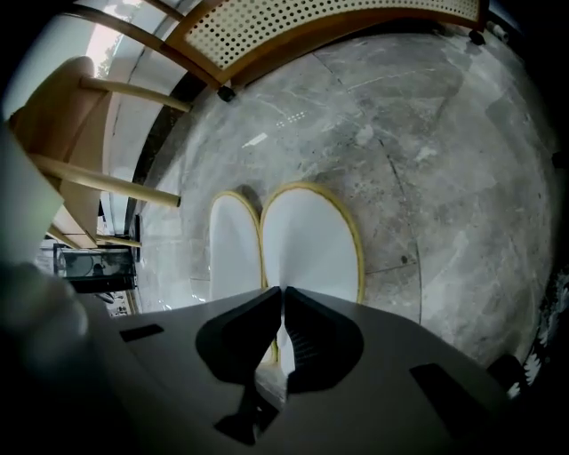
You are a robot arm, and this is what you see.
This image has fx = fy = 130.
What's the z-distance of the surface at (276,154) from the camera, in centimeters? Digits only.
14.5
